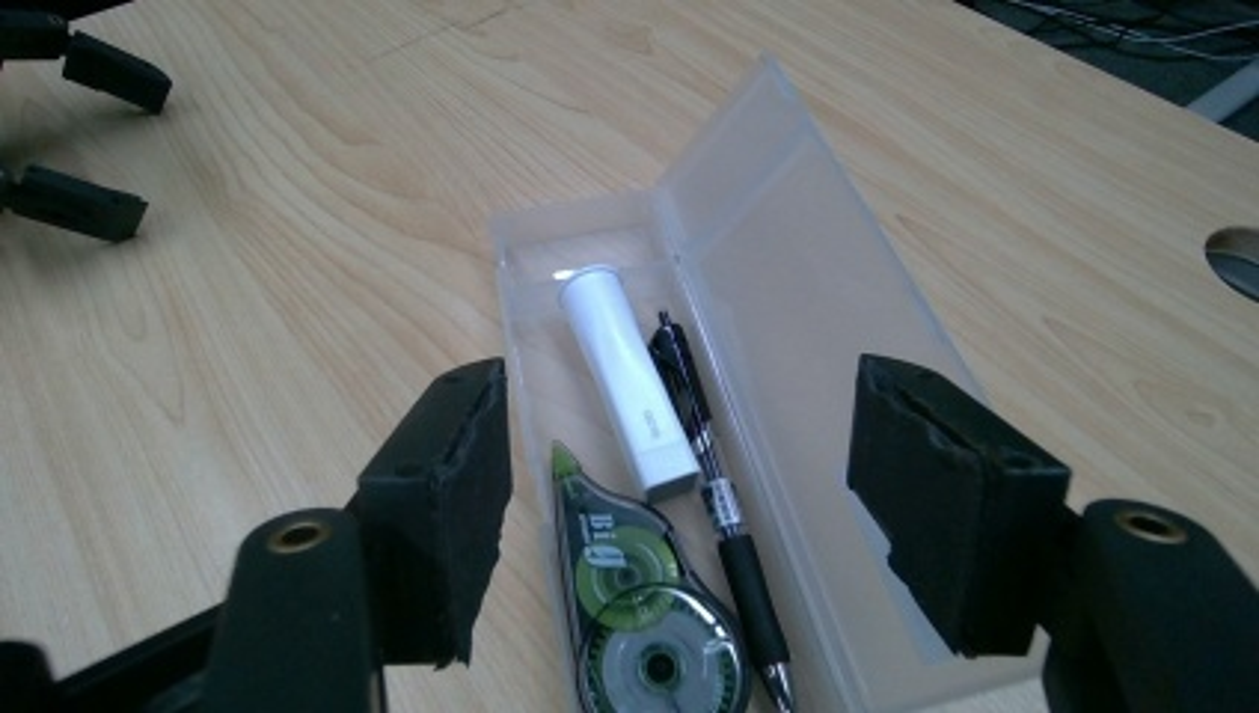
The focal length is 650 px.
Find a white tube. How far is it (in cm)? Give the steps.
Location: (630, 381)
Endpoints: (600, 391), (654, 367)
Apparent size = √((654 − 600)² + (391 − 367)²) = 59 px
Physical size ≈ 2.1 cm
Distance = focal length × physical size / apparent size = 650 × 2.1 / 59 = 23.1 cm
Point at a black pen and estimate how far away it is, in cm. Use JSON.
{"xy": [714, 476], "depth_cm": 21.8}
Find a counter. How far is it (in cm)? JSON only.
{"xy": [268, 298], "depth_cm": 27.0}
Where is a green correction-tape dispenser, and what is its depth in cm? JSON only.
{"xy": [625, 580], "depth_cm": 19.0}
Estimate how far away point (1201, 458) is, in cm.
23.1
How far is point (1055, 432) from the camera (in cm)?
23.7
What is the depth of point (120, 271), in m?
0.28
